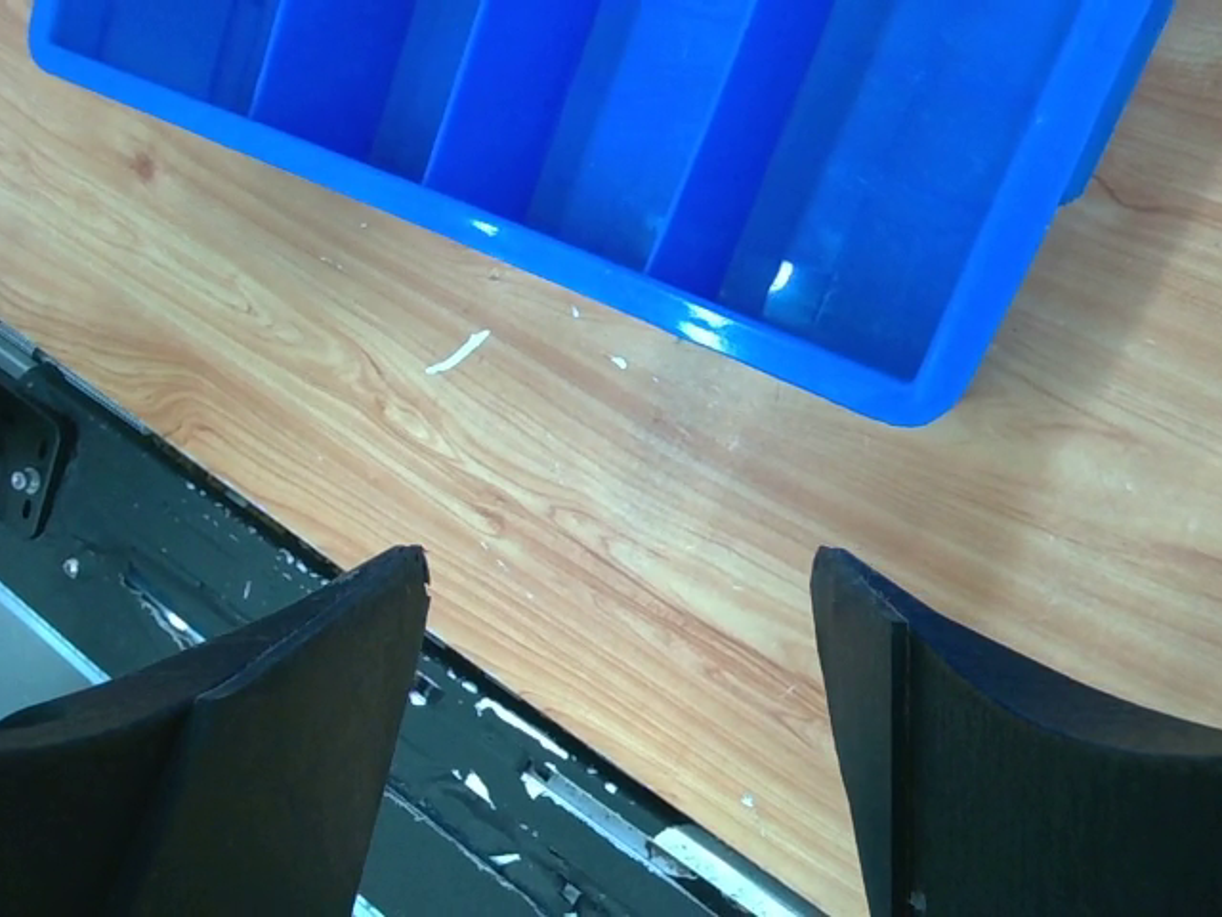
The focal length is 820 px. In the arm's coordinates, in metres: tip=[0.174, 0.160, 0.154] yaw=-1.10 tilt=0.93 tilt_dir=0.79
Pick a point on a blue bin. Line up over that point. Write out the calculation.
Blue bin: pixel (783, 170)
Where the gripper would land: (792, 509)
Error right in the image ≈ -0.002 m
Error up in the image ≈ 0.113 m
Image right, in the arm's axes = (cos(yaw), sin(yaw)) = (cos(-1.10), sin(-1.10)) = (0.454, -0.891)
Image up, in the arm's axes = (-sin(yaw), cos(yaw)) = (0.891, 0.454)
Move = error right * image right + error up * image up = -0.002 * (0.454, -0.891) + 0.113 * (0.891, 0.454) = (0.100, 0.053) m
Target = tip + move = (0.174, 0.160) + (0.100, 0.053) = (0.274, 0.213) m
Distance to move = sqrt(0.100^2 + 0.053^2) = 0.113 m
Already lined up (within 0.02 m)? 0.113 >= 0.02, so no
